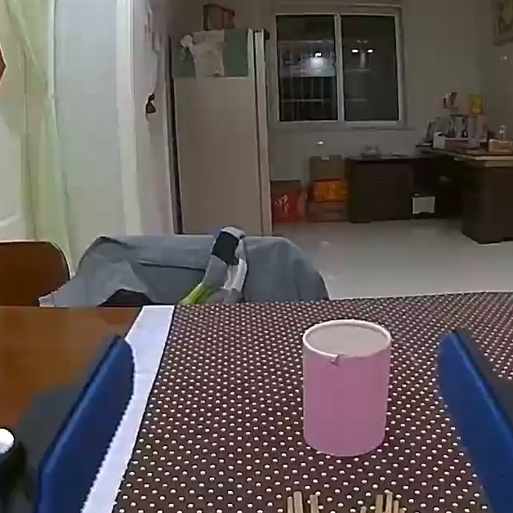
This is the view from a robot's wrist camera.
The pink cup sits 401 millimetres from the camera.
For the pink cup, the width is 75 millimetres.
